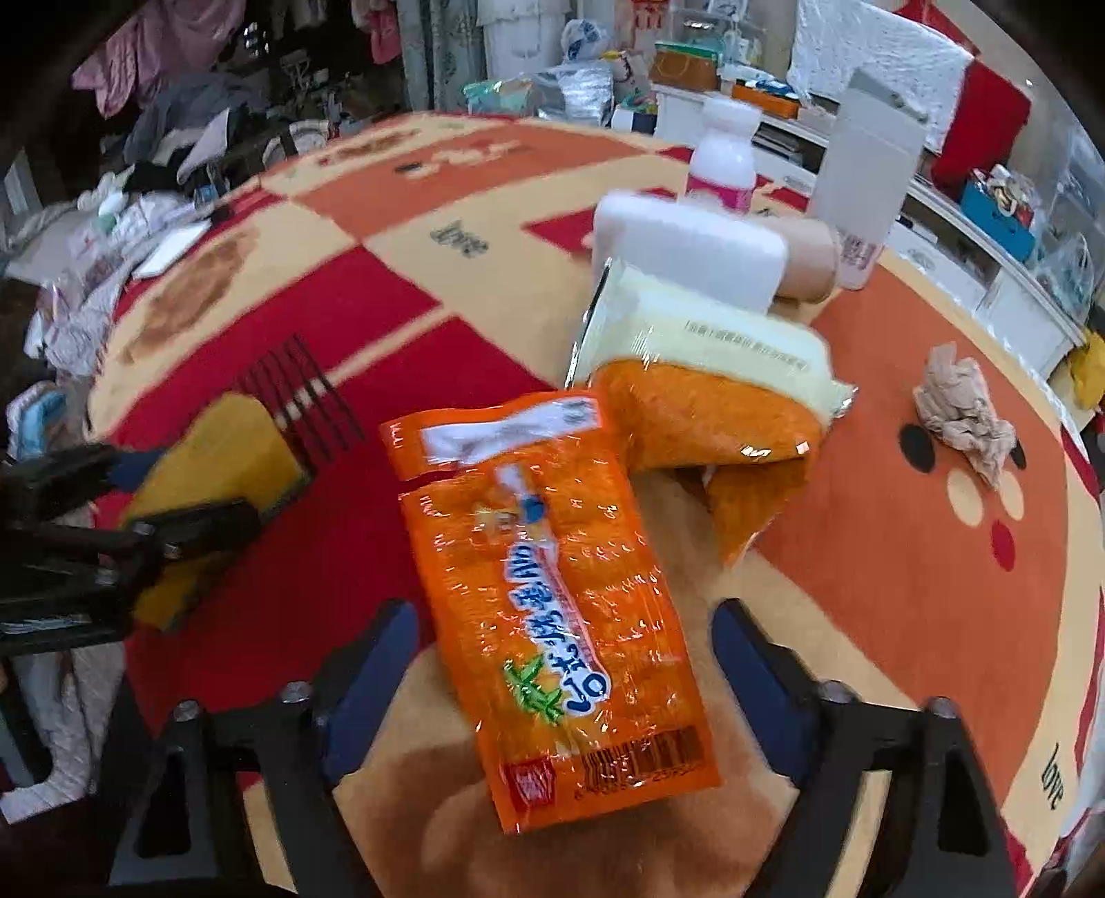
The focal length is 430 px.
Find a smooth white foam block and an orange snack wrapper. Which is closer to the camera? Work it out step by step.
Smooth white foam block: at (684, 249), depth ≈ 15.7 cm
Orange snack wrapper: at (553, 593), depth ≈ 11.2 cm
Comparison: 11.2 < 15.7
Closer: orange snack wrapper
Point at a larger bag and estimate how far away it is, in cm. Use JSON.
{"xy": [704, 387], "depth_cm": 12.0}
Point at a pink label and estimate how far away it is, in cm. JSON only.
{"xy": [722, 193], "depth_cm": 22.5}
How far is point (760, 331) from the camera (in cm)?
12.9
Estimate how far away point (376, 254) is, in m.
0.243
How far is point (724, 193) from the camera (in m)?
0.224
